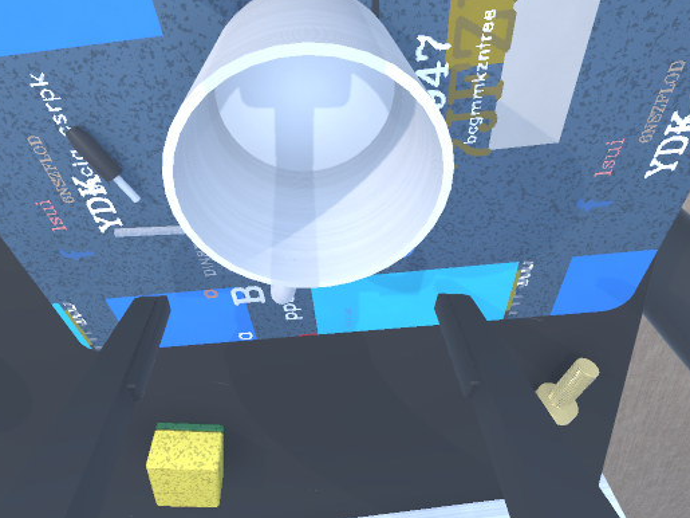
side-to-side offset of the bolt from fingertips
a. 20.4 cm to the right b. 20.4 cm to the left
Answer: a. 20.4 cm to the right
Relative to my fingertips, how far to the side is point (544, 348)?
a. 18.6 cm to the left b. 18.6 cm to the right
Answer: b. 18.6 cm to the right
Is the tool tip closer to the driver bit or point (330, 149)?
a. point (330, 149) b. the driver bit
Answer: a. point (330, 149)
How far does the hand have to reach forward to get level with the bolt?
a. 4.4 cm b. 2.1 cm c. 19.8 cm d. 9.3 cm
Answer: d. 9.3 cm
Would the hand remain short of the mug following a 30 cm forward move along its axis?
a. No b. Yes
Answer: a. No
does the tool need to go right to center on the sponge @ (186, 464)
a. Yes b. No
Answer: b. No
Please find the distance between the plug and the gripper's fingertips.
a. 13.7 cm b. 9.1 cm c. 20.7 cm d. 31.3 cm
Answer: a. 13.7 cm
